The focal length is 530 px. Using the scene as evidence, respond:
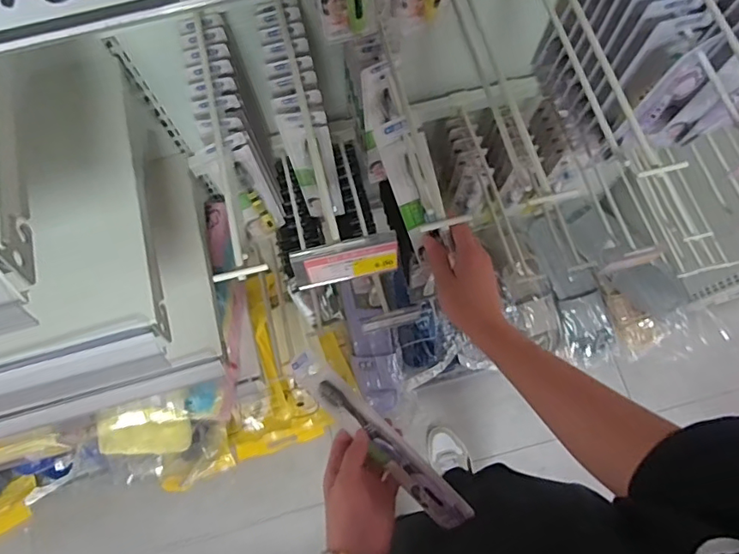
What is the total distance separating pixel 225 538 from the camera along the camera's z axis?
1.46 meters

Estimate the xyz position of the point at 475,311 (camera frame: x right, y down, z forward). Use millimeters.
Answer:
(107, 35, 529)

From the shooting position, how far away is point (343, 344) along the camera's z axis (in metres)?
1.25

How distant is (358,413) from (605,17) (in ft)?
1.59

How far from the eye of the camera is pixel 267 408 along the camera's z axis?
1.17 meters

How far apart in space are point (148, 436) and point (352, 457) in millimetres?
366

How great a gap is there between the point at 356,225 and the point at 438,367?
0.66 m

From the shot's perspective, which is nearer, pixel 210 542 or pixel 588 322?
pixel 588 322

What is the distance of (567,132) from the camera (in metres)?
0.76

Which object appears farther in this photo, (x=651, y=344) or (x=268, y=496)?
(x=268, y=496)

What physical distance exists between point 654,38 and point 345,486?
0.52 m

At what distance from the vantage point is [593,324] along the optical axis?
1299 millimetres

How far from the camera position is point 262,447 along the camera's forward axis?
124.4 centimetres

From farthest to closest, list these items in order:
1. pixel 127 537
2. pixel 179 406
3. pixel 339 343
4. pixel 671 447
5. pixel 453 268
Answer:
1. pixel 127 537
2. pixel 339 343
3. pixel 179 406
4. pixel 453 268
5. pixel 671 447

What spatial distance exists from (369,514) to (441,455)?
921mm

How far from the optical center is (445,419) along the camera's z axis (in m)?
1.41

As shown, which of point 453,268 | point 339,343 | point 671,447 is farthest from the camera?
point 339,343

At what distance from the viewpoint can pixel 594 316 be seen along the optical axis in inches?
51.12

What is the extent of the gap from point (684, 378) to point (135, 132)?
1590 mm

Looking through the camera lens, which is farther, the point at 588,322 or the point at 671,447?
the point at 588,322

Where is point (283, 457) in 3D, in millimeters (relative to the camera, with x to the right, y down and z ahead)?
(-245, 512, 1492)

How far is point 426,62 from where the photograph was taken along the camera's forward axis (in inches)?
27.74

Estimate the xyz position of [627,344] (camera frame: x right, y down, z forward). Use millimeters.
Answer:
(636, 166, 1298)
